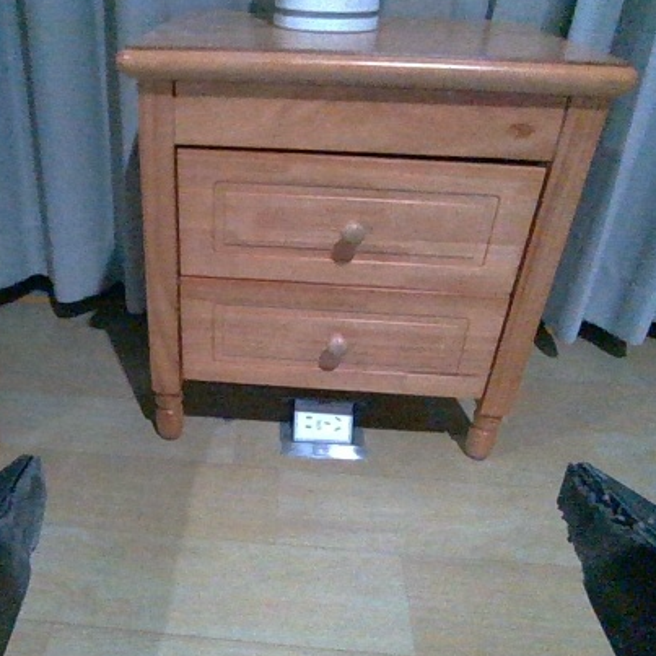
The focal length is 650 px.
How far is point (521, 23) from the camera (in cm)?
83.5
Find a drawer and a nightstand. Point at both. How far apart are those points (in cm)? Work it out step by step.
Drawer: pixel (292, 217), depth: about 67.8 cm
Nightstand: pixel (360, 199), depth: about 66.1 cm
Offset in the image plane: about 7.0 cm
Depth offset = 67.8 - 66.1 = 1.7 cm
Straight-line distance = sqrt(offset in the image plane^2 + depth offset^2) = sqrt(7.0^2 + 1.7^2) = 7.2 cm
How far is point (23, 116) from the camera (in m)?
0.97
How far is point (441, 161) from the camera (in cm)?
63.3
